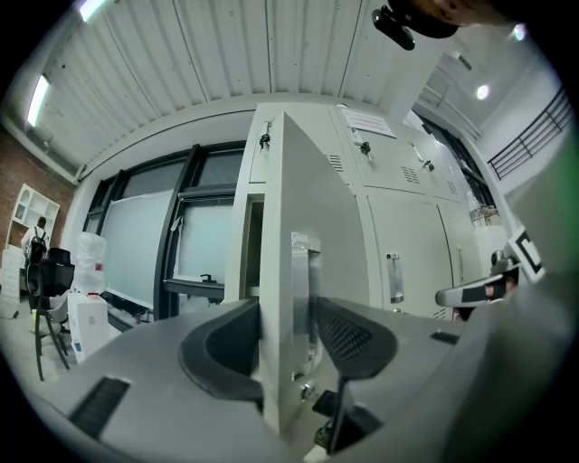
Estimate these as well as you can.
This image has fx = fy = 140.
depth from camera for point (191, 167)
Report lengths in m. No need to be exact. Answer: Approximately 1.28 metres.
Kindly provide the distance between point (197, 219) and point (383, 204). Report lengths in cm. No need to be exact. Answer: It comes to 135 centimetres.
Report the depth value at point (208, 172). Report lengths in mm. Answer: 1400 millimetres, roughly.
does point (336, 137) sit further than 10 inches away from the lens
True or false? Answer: True
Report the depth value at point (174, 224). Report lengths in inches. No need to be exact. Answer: Close to 40 inches.
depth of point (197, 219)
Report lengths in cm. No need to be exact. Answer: Its depth is about 113 centimetres.
